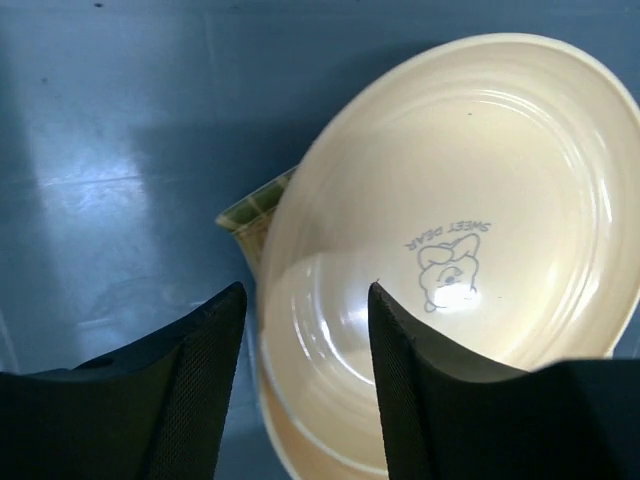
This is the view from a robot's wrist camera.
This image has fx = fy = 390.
the depth at point column 382, row 450, in millimetres? A rough figure will do.
185
How much farther off is point column 133, row 206 than point column 161, row 437, in millimetres? A rough figure will do.
107
Judging by depth only, is point column 294, row 267 nearer to the viewer than point column 114, row 318?
Yes
distance from camera to point column 252, row 152, in millimetres? A rough figure will do.
186
